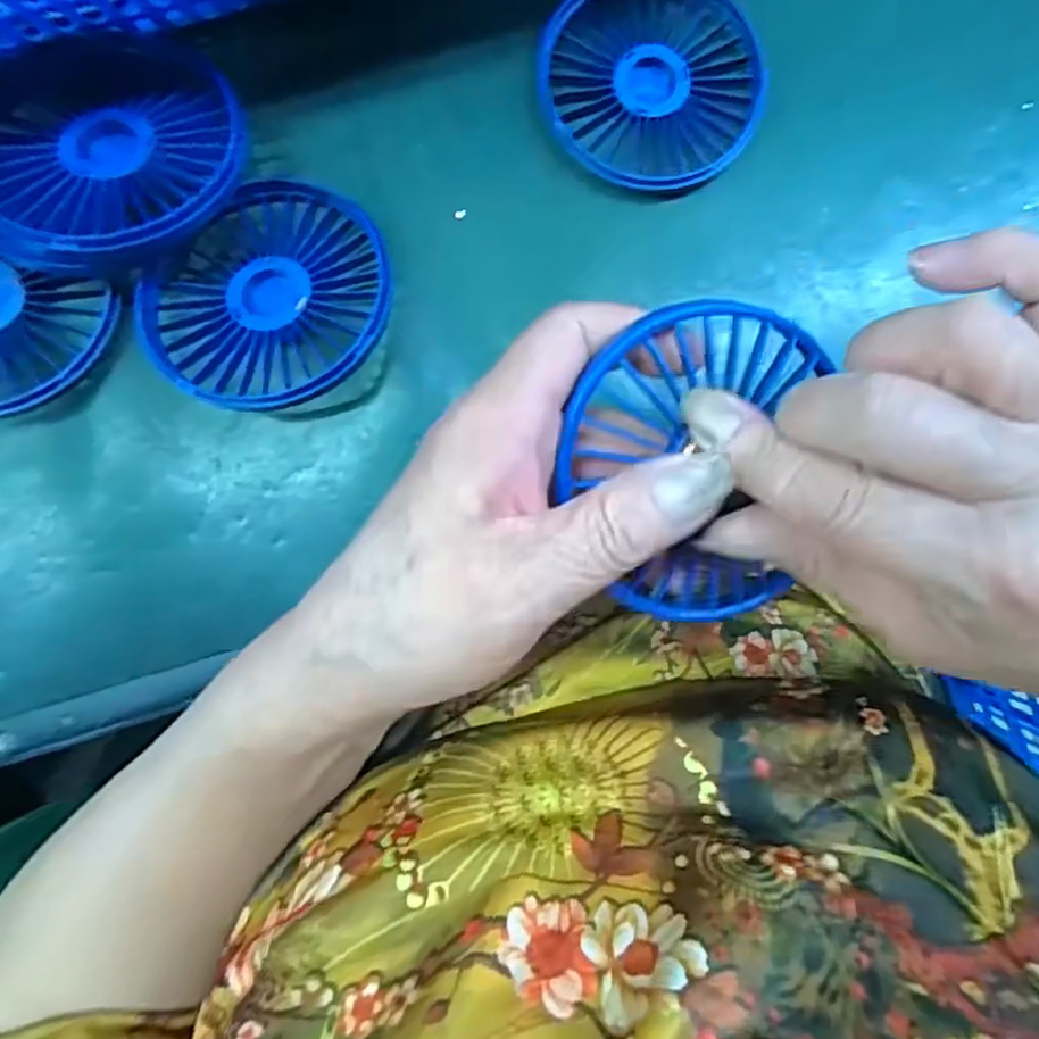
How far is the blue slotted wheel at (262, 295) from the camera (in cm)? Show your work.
Opposite edges: (134, 295), (390, 295)
Actual size ≈ 9.5 cm
Apparent size = 390 - 134 = 256 px
Focal length ≈ 750 px
Distance = focal length * actual size / apparent size = 750 * 9.5 / 256 = 27.8 cm
